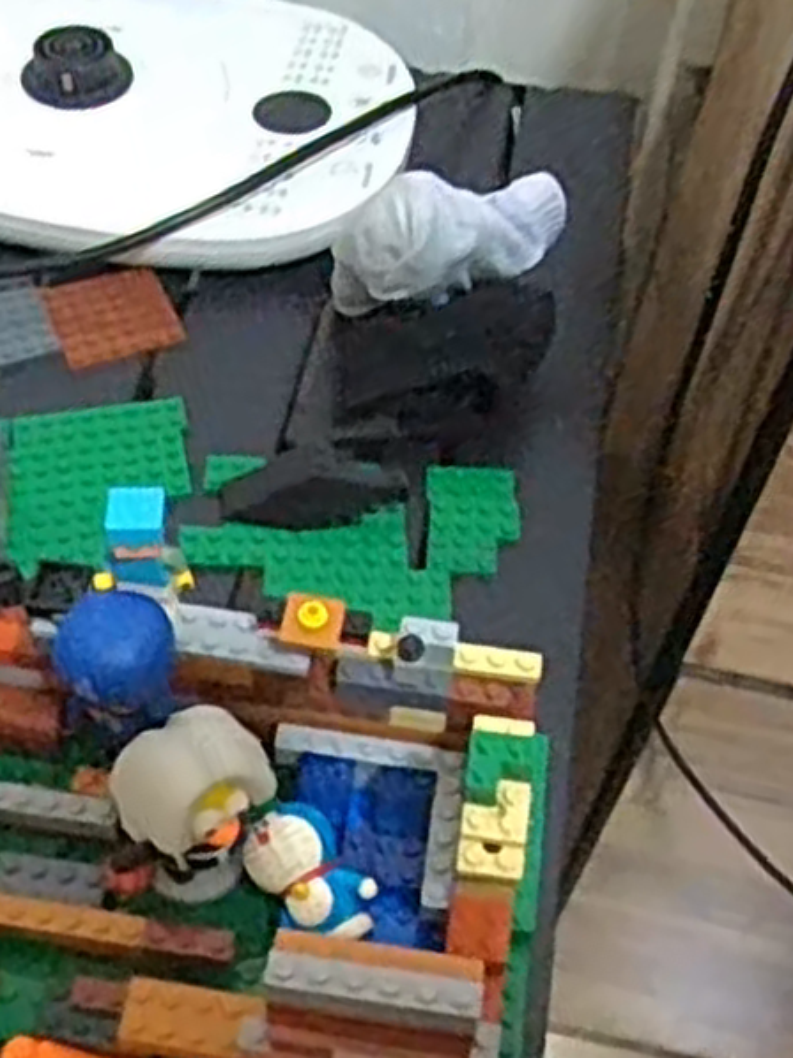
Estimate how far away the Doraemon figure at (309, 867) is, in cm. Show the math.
Edges: (263, 814), (362, 939)
Actual span ≈ 4.3 cm
Span in the image = √((362 - 263)² + (939 - 814)²) = 159 px
Focal length ≈ 1310 px
Distance = focal length × actual span / span in the image = 1310 × 4.3 / 159 = 35.4 cm
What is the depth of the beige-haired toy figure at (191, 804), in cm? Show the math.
Edges: (192, 705), (191, 904)
Actual span ≈ 5.3 cm
Span in the image = √((192 - 191)² + (904 - 705)²) = 199 px
Distance = focal length × actual span / span in the image = 1310 × 5.3 / 199 = 34.9 cm
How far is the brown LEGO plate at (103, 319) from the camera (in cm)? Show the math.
Edges: (51, 332), (173, 302)
Actual span ≈ 5.1 cm
Span in the image = √((173 - 51)² + (332 - 302)²) = 126 px
Distance = focal length × actual span / span in the image = 1310 × 5.1 / 126 = 53.0 cm
